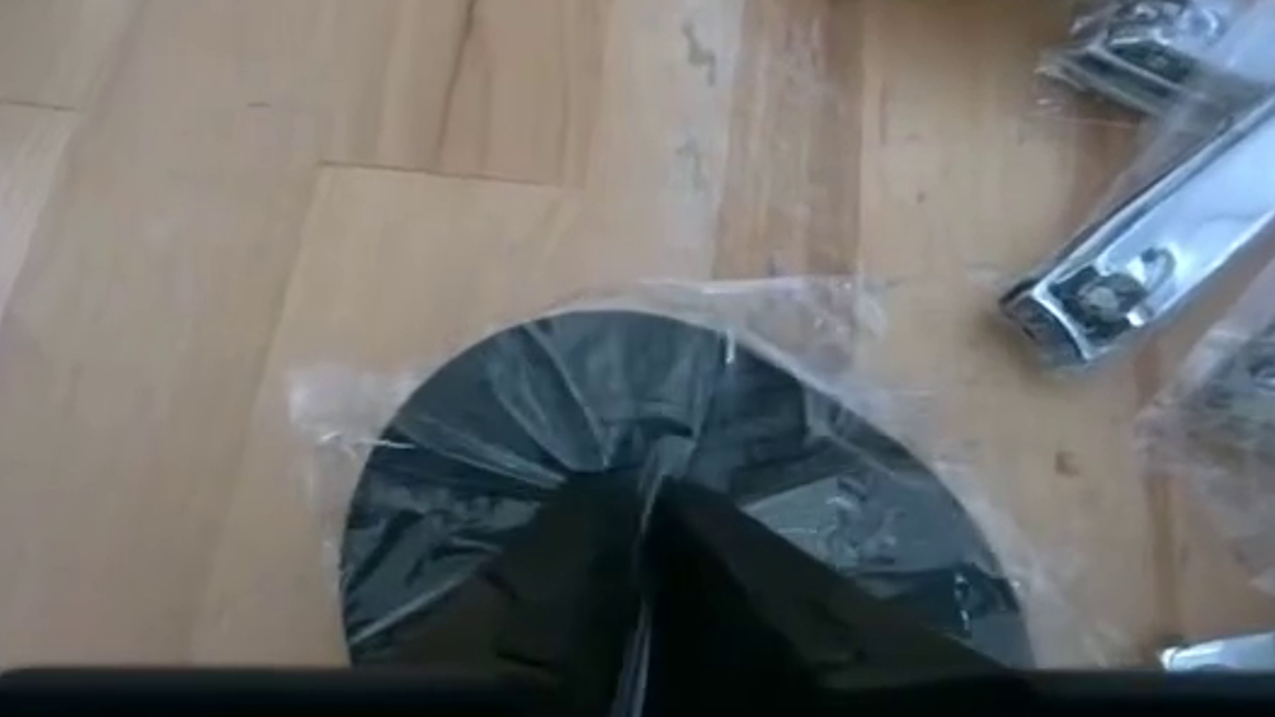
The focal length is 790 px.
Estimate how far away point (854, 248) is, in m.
0.103
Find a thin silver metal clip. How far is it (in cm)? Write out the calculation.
Pixel: (1140, 260)
Edge pixels: (1156, 178), (1224, 266)
Apparent size = sqrt((1224 - 1156)^2 + (266 - 178)^2) = 111 px
Physical size: about 1.4 cm
Depth = focal length * physical size / apparent size = 790 * 1.4 / 111 = 10.0 cm
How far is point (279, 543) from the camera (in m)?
0.092
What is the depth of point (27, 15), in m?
0.117
